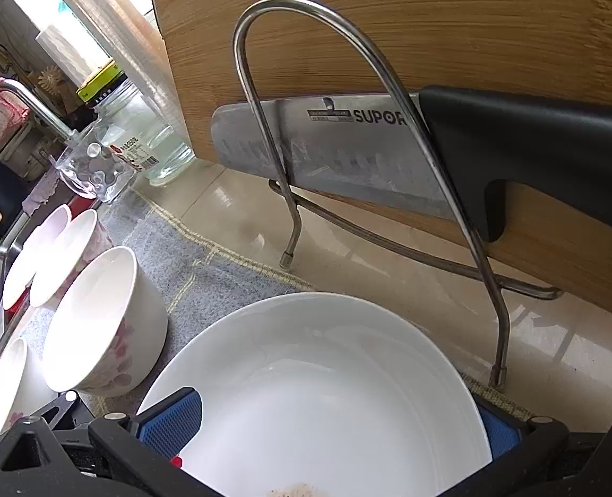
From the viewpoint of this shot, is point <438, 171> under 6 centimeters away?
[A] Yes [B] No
[B] No
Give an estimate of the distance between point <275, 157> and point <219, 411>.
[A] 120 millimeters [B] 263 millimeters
[A] 120 millimeters
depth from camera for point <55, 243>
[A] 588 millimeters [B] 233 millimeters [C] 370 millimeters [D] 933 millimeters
[C] 370 millimeters
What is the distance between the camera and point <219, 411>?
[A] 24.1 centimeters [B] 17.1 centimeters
[B] 17.1 centimeters
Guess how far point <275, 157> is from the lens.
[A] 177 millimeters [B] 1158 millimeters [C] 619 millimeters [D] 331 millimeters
[A] 177 millimeters
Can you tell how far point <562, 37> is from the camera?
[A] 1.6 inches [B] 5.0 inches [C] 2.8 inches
[C] 2.8 inches
